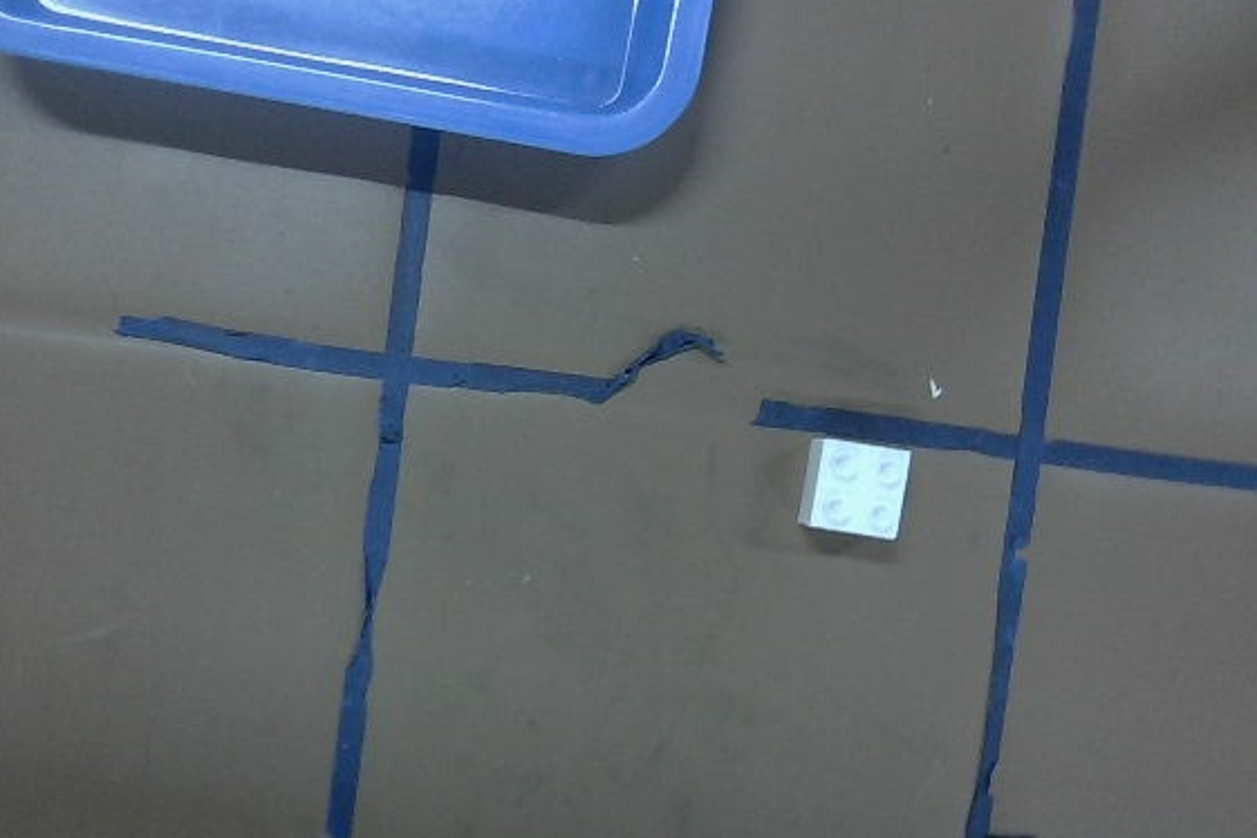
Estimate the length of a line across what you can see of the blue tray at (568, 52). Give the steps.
Actual size ≈ 23.1 cm
Edges: (12, 53), (702, 53)
Size in the image = 702 − 12 = 690 px
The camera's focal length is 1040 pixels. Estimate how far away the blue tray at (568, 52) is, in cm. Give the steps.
Distance = focal length × actual size / size in the image = 1040 × 23.1 / 690 = 34.8 cm
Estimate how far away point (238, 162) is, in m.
0.378
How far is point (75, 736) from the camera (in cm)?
38.0
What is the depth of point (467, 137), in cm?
38.1
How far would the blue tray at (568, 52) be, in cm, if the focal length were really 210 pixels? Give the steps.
Distance = focal length × actual size / size in the image = 210 × 23.1 / 690 = 7.0 cm
